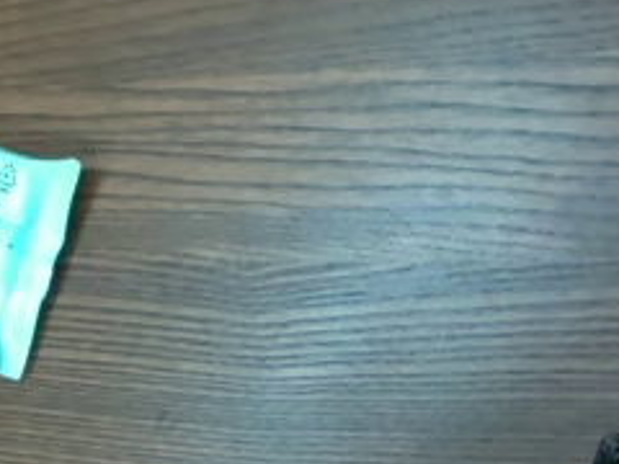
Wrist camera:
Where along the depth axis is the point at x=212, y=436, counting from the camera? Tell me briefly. Seen from the camera, the point at x=212, y=436 lies at a depth of 0.31 metres.
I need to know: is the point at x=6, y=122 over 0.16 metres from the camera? yes
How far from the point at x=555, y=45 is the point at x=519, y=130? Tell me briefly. From the point at x=519, y=130 to the point at x=555, y=45 it is 0.03 metres.
